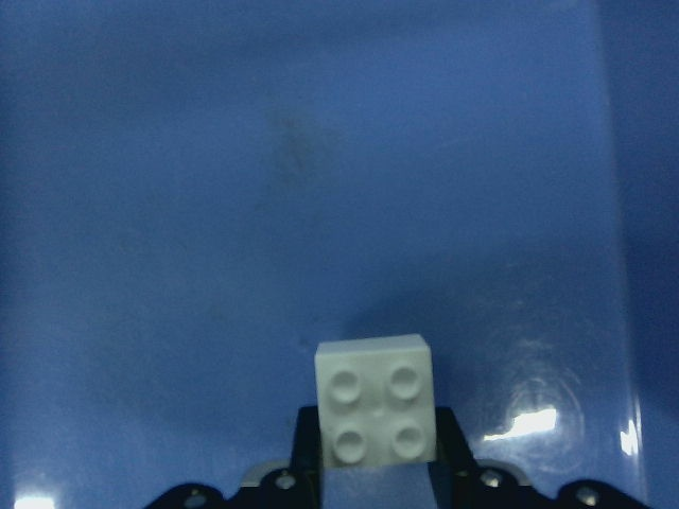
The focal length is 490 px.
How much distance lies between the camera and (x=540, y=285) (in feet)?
0.536

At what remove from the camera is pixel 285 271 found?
0.161 meters

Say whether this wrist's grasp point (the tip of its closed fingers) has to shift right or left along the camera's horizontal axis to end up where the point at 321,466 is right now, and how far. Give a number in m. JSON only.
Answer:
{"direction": "left", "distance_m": 0.018}

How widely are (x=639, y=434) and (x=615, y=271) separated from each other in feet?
0.181

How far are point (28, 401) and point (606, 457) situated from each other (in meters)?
0.192

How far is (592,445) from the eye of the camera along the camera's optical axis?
164mm

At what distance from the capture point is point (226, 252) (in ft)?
0.528

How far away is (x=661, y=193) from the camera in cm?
15.8

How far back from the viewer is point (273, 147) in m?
0.161

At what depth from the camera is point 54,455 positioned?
0.159 meters

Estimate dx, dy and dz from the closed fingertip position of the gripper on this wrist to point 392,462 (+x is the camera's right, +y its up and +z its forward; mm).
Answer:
(2, 0, -23)

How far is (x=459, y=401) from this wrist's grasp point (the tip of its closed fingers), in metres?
0.028

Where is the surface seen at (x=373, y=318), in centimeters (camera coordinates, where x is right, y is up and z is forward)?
(1.0, -2.1, 16.1)

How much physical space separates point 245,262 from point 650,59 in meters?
0.145

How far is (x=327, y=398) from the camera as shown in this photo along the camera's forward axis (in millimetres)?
138

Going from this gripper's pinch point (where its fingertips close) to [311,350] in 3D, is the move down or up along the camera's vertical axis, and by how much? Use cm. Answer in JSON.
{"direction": "up", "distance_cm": 2.7}

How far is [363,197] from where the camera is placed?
0.162 m

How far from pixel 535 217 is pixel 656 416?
7.8 cm

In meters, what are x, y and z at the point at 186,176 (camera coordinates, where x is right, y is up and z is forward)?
(-0.052, 0.025, 0.161)

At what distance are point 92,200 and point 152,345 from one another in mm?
51

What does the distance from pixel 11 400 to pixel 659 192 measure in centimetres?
22.1

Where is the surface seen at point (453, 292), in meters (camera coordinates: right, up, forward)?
(0.036, -0.013, 0.162)
